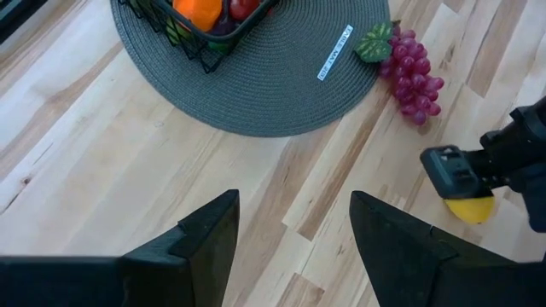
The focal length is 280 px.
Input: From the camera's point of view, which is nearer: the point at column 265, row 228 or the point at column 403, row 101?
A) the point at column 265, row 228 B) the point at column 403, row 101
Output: A)
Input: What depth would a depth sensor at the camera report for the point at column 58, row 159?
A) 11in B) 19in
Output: A)
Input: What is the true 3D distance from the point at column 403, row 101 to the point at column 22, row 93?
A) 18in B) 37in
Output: A)
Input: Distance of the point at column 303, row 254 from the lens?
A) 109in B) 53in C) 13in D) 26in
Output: C)
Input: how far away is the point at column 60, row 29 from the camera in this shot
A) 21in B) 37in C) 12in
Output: C)
